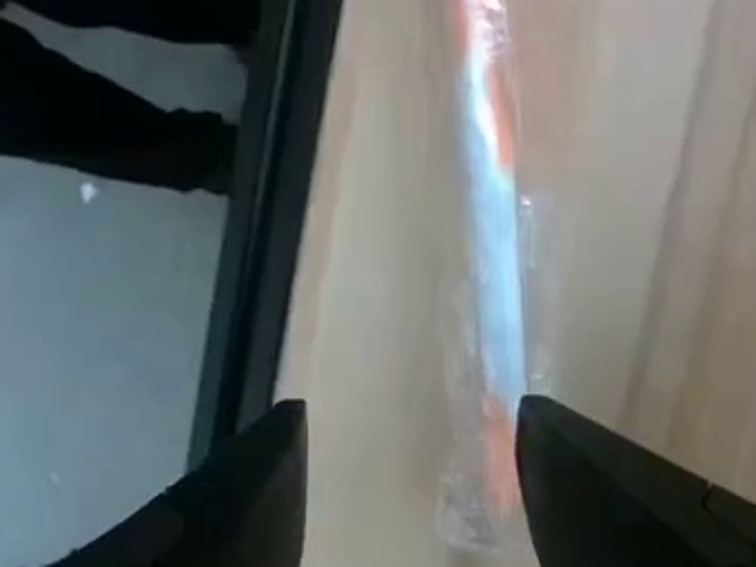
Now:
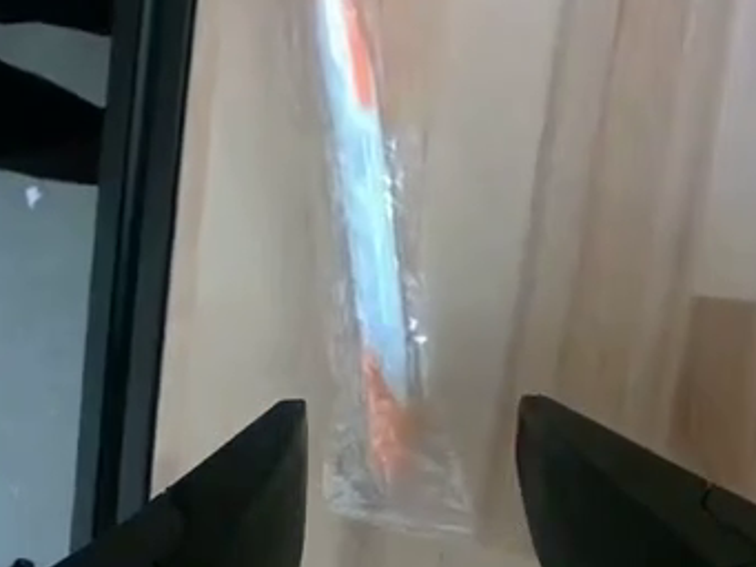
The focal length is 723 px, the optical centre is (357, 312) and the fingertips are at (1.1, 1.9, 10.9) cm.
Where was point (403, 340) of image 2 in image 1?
[524, 387]
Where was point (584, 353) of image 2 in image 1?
[699, 414]
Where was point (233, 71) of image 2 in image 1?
[369, 112]
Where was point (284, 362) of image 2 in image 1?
[402, 400]
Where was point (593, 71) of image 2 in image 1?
[727, 143]
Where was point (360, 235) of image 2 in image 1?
[490, 288]
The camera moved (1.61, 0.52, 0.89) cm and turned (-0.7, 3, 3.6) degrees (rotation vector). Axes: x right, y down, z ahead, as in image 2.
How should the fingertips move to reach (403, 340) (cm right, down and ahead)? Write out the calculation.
Same point in image 1: (524, 387)
Lens distortion: small
With the camera's turn undone = (524, 387) rotated by (0.7, -3, -3.6) degrees = (488, 368)
Shift in x = 488 − 403 = 85 px
Pixels from centre = 488 − 357 = 131 px
Depth = (focal length × move right − pixels from centre × move ahead) ÷ shift = (723 × 1.61 − 131 × 0.89) ÷ 85 = (1164.03 − 116.59) ÷ 85 = 1047.44 ÷ 85 = 12.3 cm
Right of the camera = (x − centre x) × depth ÷ focal length = (403 − 357) × 12.3 ÷ 723 = 0.8 cm
Down from the camera = (y − centre y) × depth ÷ focal length = (340 − 312) × 12.3 ÷ 723 = 0.5 cm
From the fingertips = (right, down, depth) − fingertips = (0.8, 0.5, 12.3) − (1.1, 1.9, 10.9) = (-0.3, -1.4, 1.4) cm
Between the fingers? no
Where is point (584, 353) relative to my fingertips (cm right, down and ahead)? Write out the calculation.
Same point in image 1: (699, 414)
Lens distortion: small
With the camera's turn undone = (699, 414) rotated by (0.7, -3, -3.6) degrees = (659, 383)
Shift in x = 659 − 584 = 75 px
Pixels from centre = 659 − 357 = 302 px
Depth = (focal length × move right − pixels from centre × move ahead) ÷ shift = (723 × 1.61 − 302 × 0.89) ÷ 75 = (1164.03 − 268.78) ÷ 75 = 895.25 ÷ 75 = 11.9 cm
Right of the camera = (x − centre x) × depth ÷ focal length = (584 − 357) × 11.9 ÷ 723 = 3.7 cm
Down from the camera = (y − centre y) × depth ÷ focal length = (353 − 312) × 11.9 ÷ 723 = 0.7 cm
From the fingertips = (right, down, depth) − fingertips = (3.7, 0.7, 11.9) − (1.1, 1.9, 10.9) = (2.6, -1.2, 1.0) cm
Between the fingers? maybe
